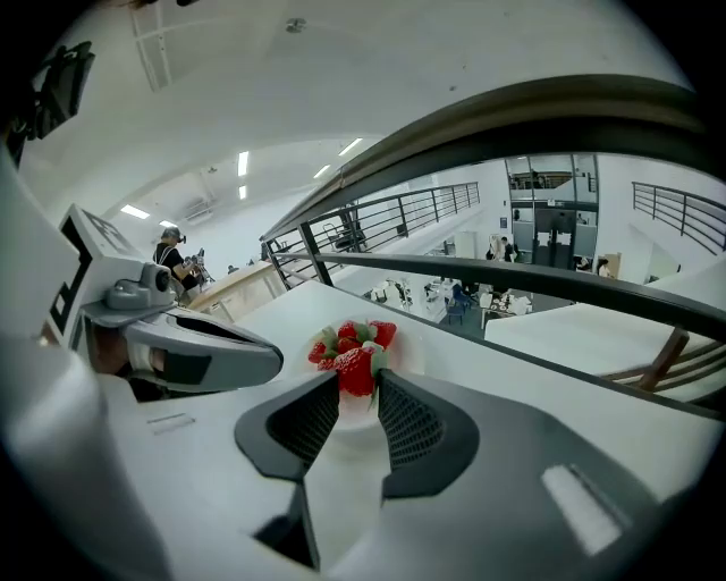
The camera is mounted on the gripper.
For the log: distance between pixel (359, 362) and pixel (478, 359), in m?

0.128 m

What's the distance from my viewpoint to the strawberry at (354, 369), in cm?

9.8 cm

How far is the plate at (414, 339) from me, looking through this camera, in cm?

17.9 cm

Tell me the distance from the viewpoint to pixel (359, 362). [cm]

10.0 cm

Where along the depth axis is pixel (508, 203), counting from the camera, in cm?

480.6 cm

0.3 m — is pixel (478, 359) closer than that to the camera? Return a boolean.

true

